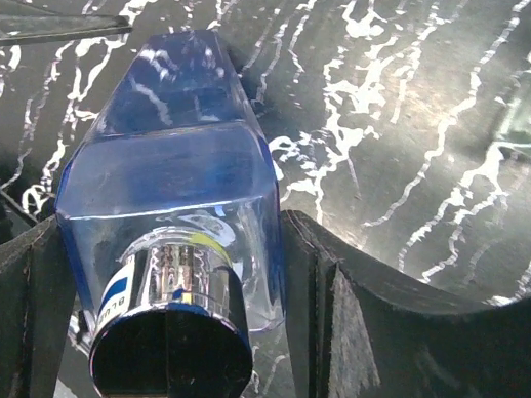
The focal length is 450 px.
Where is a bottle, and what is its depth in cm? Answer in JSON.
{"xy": [168, 201], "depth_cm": 11.6}
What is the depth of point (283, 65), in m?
0.362
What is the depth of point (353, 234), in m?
0.349
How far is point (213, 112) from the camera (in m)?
0.162
